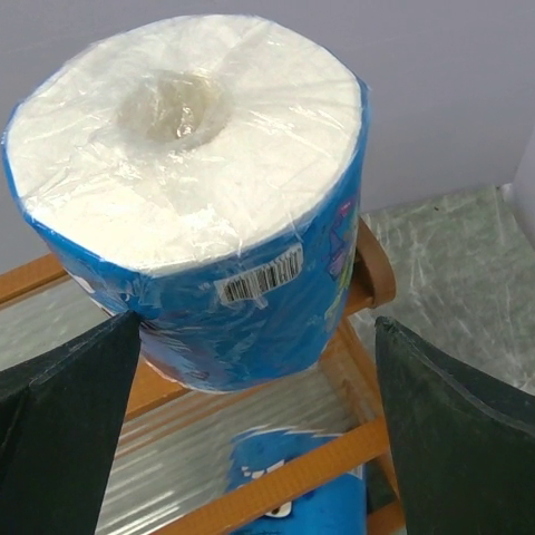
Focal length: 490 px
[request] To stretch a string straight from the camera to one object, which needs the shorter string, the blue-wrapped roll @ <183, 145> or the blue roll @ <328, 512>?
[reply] the blue-wrapped roll
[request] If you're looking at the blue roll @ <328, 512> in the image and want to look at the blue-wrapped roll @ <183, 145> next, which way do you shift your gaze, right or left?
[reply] left
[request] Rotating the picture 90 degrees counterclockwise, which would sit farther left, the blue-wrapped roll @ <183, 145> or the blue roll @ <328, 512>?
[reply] the blue-wrapped roll
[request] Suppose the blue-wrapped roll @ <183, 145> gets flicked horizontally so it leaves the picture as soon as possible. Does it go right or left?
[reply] left
